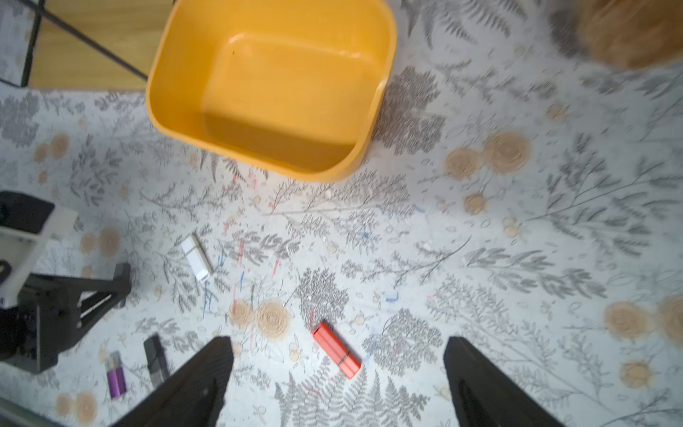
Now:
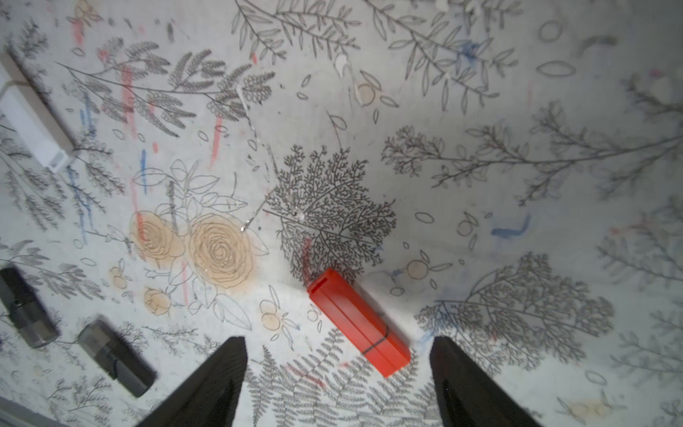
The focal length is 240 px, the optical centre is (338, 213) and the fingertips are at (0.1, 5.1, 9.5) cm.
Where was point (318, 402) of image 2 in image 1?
[318, 408]
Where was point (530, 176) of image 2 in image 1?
[394, 276]
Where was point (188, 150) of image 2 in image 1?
[263, 271]
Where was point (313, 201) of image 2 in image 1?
[314, 290]
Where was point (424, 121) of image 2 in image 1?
[354, 257]
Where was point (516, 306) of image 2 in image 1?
[403, 334]
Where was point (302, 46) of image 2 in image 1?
[310, 233]
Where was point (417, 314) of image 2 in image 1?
[362, 343]
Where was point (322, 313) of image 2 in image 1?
[319, 346]
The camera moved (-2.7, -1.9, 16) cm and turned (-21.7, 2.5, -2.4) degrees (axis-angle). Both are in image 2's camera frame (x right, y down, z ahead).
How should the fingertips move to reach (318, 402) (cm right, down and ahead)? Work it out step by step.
In image 1: (318, 408)
Lens distortion: small
Without the rotation = (318, 408) rotated by (21.7, -2.5, 2.4) degrees = (307, 288)
Shift in y = 288 - 402 = -114 px
Pixels from centre = 288 - 213 = 75 px
Depth = (focal length * move down - pixels from centre * move ahead) / shift = (240 * (-1.9) - 75 * 16) / (-114) = (-456 - 1200) / (-114) = -1656 / (-114) = 14.5 cm
Right of the camera ~ -1.2 cm
Down from the camera ~ 10.7 cm
From the fingertips = (right, down, depth) - fingertips = (-1.2, 10.7, 14.5) - (0.1, 5.1, 9.5) = (-1.3, 5.6, 5.0) cm
Between the fingers? no
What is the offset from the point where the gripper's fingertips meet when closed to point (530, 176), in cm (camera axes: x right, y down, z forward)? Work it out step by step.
In image 1: (394, 276)
Lens distortion: small
Without the rotation = (394, 276) rotated by (21.7, -2.5, 2.4) degrees = (381, 185)
Shift in x = 381 - 530 = -149 px
Pixels from centre = 381 - 338 = 43 px
Depth = (focal length * move right - pixels from centre * move ahead) / shift = (240 * (-2.7) - 43 * 16) / (-149) = (-648 - 688) / (-149) = -1336 / (-149) = 9.0 cm
Right of the camera = (x - centre x) * depth / focal length = (530 - 338) * 9.0 / 240 = 7.2 cm
Down from the camera = (y - centre y) * depth / focal length = (176 - 213) * 9.0 / 240 = -1.4 cm
From the fingertips = (right, down, depth) - fingertips = (7.2, -1.4, 9.0) - (0.1, 5.1, 9.5) = (7.1, -6.5, -0.5) cm
Between the fingers? no
